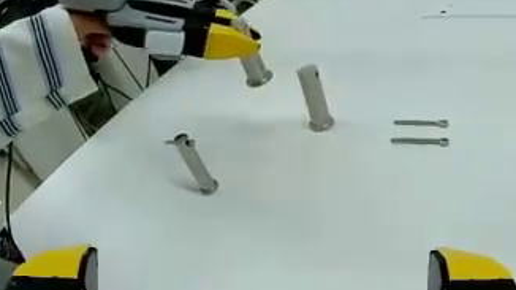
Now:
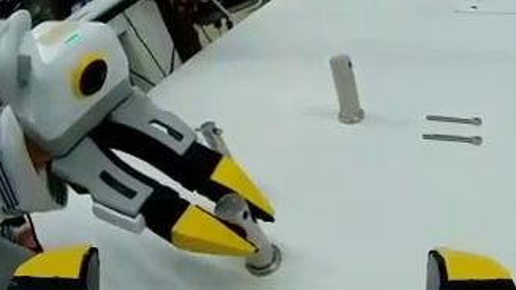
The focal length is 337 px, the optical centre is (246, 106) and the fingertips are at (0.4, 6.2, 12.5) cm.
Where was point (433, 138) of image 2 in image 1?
[401, 142]
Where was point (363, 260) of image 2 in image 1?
[335, 262]
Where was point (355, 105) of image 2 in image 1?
[324, 113]
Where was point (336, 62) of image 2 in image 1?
[304, 72]
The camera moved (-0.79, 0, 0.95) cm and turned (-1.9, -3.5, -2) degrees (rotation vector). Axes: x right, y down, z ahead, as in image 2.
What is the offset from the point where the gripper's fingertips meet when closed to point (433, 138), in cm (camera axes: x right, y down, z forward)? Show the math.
Same point in image 1: (401, 142)
Lens distortion: too large to triangulate
Depth by eye ≈ 25.4 cm
Right of the camera ≈ 16.0 cm
Down from the camera ≈ 2.7 cm
Offset = (right, down, depth) − fingertips = (16.0, 2.7, 25.4) − (0.4, 6.2, 12.5) = (15.6, -3.5, 12.9) cm
If I closed now, would that point be between the fingertips? no
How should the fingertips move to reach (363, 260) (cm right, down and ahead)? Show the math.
Same point in image 1: (335, 262)
Lens distortion: too large to triangulate
Depth by eye ≈ 19.1 cm
Right of the camera ≈ 7.5 cm
Down from the camera ≈ 9.9 cm
Offset = (right, down, depth) − fingertips = (7.5, 9.9, 19.1) − (0.4, 6.2, 12.5) = (7.1, 3.7, 6.6) cm
If I closed now, would that point be between the fingertips? no
